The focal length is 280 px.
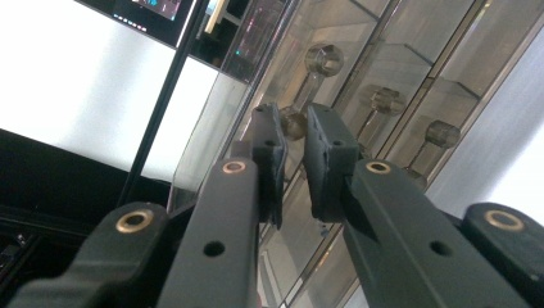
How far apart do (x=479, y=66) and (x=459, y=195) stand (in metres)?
0.06

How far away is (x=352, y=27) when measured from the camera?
106 mm

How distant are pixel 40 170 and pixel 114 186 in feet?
0.76

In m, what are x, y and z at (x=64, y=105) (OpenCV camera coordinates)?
(-0.679, -0.157, 0.908)

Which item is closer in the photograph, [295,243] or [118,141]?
[295,243]

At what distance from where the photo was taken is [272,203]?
9.1cm

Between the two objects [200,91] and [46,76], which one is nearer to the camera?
[46,76]

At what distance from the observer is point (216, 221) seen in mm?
60

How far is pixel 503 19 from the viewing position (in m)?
0.11

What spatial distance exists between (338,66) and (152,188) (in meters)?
1.15

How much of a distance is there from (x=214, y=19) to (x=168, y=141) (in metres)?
0.54

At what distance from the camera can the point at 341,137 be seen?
8.6 cm

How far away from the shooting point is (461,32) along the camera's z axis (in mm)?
113

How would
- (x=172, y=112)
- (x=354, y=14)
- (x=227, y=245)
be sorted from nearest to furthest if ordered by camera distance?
(x=227, y=245)
(x=354, y=14)
(x=172, y=112)

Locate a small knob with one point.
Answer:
[294, 122]

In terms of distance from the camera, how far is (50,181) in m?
0.94

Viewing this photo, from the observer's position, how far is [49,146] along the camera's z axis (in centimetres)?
92.2

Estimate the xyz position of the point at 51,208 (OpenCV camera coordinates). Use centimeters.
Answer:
(-75.9, 19.2, 95.5)
